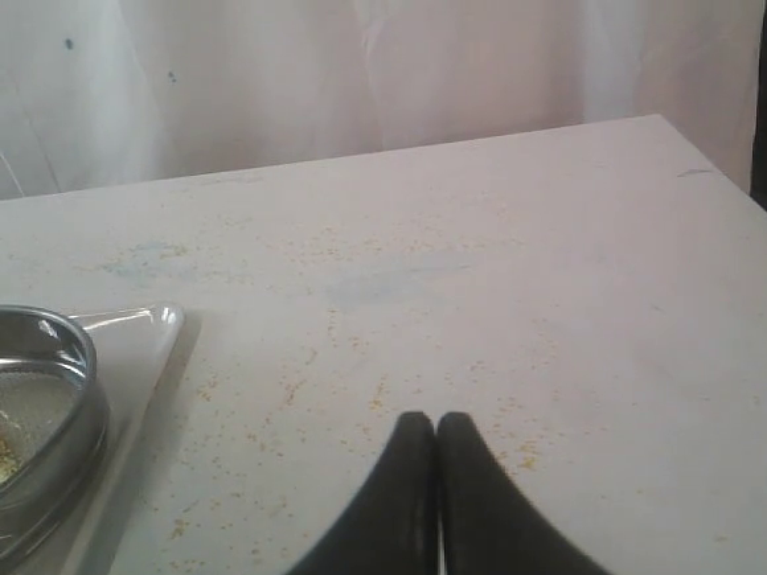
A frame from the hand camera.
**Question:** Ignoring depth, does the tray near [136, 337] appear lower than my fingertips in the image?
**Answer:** no

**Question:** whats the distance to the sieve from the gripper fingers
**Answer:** 36.4 centimeters

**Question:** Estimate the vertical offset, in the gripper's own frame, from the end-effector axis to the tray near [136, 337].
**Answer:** 11.5 centimeters down

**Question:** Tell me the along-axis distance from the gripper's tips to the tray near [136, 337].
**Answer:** 31.4 centimeters

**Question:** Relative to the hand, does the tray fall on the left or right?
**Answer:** left

